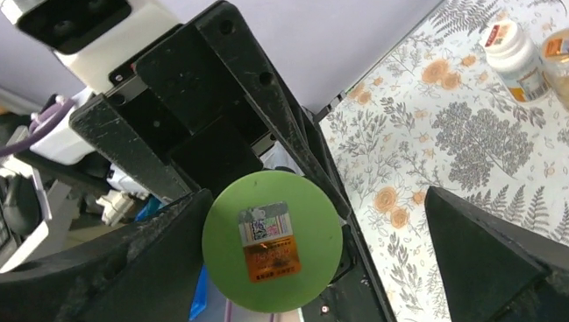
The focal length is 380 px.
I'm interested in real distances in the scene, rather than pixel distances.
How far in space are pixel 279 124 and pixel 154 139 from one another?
77mm

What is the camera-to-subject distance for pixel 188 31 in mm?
197

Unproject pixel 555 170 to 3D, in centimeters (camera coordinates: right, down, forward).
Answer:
(29.2, 1.0, 38.0)

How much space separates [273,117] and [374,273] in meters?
0.380

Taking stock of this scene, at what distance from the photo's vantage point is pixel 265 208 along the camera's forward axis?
0.133m

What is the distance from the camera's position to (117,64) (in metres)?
0.205

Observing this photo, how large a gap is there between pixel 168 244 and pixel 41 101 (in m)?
0.745

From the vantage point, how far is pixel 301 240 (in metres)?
0.132

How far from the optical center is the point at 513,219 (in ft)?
1.291

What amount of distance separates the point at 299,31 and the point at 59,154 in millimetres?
453

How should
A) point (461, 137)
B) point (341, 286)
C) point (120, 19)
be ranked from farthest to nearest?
1. point (341, 286)
2. point (461, 137)
3. point (120, 19)

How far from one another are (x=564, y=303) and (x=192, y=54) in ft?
0.621

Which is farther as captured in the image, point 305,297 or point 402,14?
point 402,14

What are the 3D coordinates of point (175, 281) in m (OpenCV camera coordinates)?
(-0.032, 0.036, 0.117)

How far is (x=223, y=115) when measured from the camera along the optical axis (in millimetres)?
224

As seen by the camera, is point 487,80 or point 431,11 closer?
point 487,80

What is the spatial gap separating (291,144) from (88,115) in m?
0.097

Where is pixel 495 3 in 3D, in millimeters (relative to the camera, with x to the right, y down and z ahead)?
(323, -242, 541)

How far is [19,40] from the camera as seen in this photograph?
651mm

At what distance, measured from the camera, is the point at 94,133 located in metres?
0.189

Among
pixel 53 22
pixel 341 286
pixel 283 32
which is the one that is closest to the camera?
pixel 53 22

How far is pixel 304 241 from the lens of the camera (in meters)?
0.132

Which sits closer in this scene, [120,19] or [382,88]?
[120,19]
